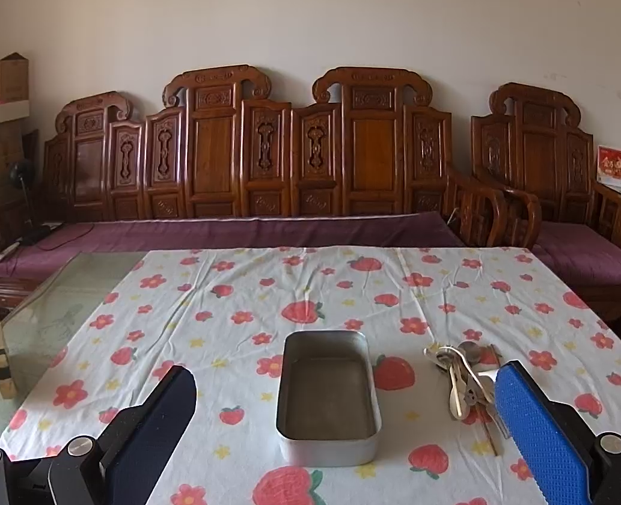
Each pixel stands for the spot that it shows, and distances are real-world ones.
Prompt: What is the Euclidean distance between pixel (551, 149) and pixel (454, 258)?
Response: 106.5 centimeters

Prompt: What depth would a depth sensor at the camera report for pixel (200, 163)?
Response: 157.6 centimeters

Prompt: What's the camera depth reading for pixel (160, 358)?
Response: 57.1 centimeters

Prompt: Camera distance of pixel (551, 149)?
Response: 143.4 centimeters

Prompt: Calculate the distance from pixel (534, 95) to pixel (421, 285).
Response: 128.8 centimeters

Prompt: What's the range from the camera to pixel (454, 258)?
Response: 89.7 centimeters

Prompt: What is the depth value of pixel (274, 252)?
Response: 95.6 centimeters

